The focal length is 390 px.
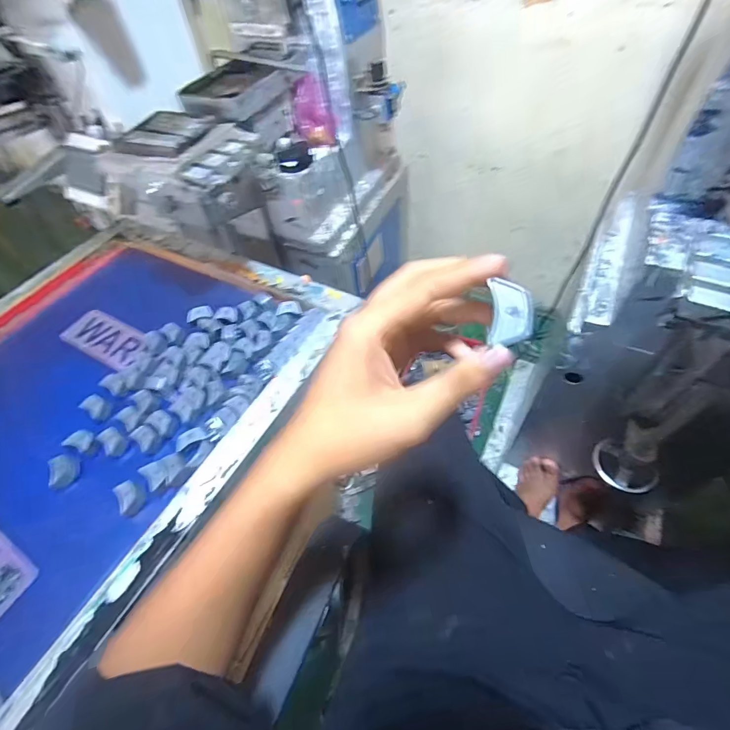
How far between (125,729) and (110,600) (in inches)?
8.18

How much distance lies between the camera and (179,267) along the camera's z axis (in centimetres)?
72.0

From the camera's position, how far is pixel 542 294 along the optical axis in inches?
50.74

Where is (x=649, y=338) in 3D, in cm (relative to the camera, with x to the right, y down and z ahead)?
(40.5, -3.7, 55.9)

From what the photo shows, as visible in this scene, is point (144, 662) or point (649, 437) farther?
point (649, 437)

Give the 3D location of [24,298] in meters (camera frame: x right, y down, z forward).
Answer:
(-0.595, -0.116, 0.688)

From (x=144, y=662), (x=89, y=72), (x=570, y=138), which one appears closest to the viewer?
(x=144, y=662)

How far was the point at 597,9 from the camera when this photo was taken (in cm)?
76.7

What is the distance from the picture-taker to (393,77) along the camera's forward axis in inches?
40.23

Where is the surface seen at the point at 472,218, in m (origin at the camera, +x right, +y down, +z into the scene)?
(0.340, -0.465, 1.247)

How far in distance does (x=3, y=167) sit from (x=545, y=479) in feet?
4.65

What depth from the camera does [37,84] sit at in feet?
2.74

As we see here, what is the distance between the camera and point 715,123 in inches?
18.60

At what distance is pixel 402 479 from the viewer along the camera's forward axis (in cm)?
52.0

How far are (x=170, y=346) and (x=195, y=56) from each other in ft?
2.54

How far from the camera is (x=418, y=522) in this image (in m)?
0.49

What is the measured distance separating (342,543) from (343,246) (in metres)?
0.53

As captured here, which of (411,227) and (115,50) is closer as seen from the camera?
(115,50)

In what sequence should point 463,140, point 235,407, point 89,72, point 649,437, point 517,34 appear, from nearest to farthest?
1. point 235,407
2. point 649,437
3. point 89,72
4. point 517,34
5. point 463,140

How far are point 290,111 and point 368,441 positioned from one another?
2.092ft

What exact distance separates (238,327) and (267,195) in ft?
0.74

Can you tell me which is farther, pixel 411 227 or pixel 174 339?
pixel 411 227

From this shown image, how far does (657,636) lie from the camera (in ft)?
1.45
